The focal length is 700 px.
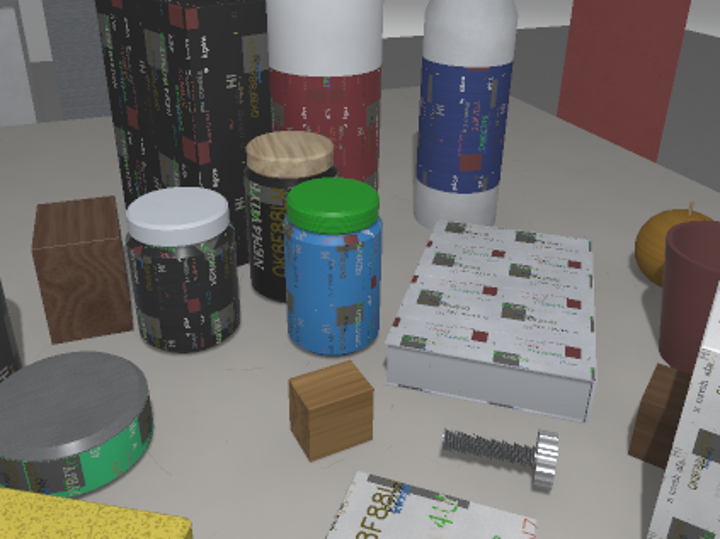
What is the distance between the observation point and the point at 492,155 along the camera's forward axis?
59.0cm

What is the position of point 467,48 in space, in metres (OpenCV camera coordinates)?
(0.085, -0.175, 0.537)

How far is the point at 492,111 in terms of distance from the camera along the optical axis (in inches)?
22.33

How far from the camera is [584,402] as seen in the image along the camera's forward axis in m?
0.41

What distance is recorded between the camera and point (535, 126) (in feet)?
2.92

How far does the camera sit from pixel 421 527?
267mm

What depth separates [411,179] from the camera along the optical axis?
2.392 feet

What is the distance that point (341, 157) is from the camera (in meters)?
0.52

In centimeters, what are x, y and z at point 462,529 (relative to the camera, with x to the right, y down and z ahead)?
(3.8, 9.7, 26.7)

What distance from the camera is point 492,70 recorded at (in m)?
0.55

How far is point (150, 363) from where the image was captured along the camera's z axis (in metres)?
0.45

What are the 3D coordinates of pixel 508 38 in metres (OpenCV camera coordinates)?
(0.118, -0.185, 0.543)
